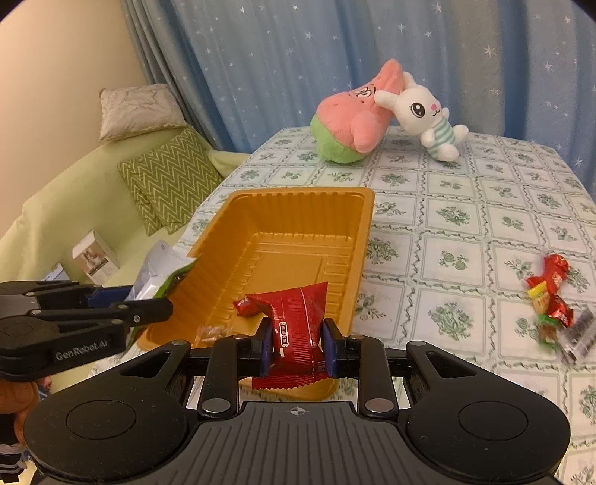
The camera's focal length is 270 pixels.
Quick one: point column 488, row 131 or point column 305, row 256, which is farther out from the camera? Point column 488, row 131
Can you tell me which is farther away, point column 190, row 190 or point column 132, row 307? Point column 190, row 190
distance from camera to point column 177, row 180? 111.4 centimeters
Depth to point column 279, row 382, please. 12.2 centimeters
Check whether the distance from the camera to point column 497, row 144 exceeds 20 centimeters. Yes
